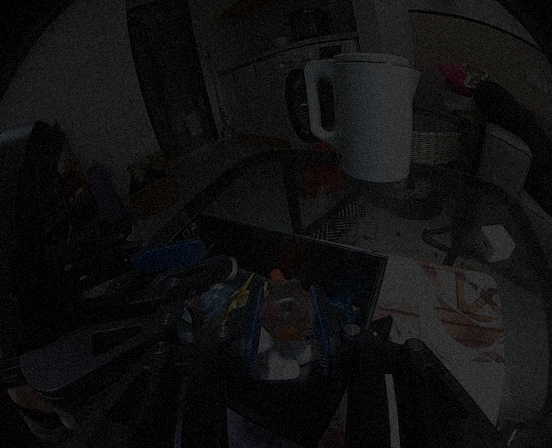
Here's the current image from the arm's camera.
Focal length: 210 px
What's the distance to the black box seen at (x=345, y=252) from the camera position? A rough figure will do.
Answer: 137 millimetres
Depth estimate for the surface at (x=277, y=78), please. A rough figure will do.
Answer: 1260 millimetres
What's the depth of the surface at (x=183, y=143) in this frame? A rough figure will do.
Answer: 2594 millimetres
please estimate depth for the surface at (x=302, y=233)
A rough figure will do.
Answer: 271 millimetres
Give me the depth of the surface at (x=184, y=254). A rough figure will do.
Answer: 144 millimetres
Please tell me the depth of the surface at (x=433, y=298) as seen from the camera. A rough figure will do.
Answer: 165 millimetres
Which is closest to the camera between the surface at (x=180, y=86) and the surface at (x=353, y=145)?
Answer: the surface at (x=353, y=145)
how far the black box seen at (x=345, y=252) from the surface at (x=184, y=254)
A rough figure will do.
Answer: 115 millimetres
